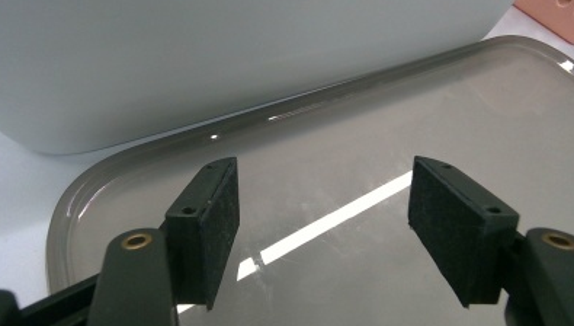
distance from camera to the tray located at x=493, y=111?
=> 18.2 cm
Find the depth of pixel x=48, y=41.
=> 9.0 cm
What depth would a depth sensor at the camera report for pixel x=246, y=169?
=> 14.6 cm
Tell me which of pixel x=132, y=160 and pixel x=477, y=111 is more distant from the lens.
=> pixel x=477, y=111
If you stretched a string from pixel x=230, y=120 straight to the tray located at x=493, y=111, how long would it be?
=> 15.2 cm
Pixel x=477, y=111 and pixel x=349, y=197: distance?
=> 10.2 cm
